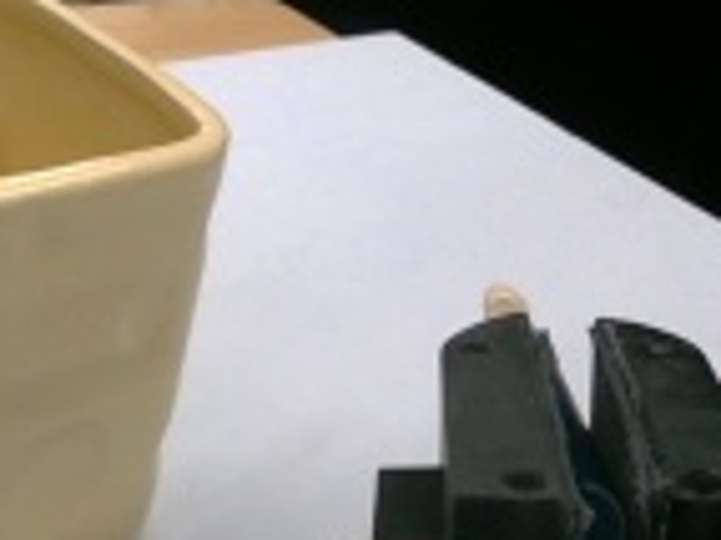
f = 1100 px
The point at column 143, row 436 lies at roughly 0.233 metres from the camera.
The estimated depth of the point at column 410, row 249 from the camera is 0.429 metres.
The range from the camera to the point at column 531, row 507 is 0.078 metres.
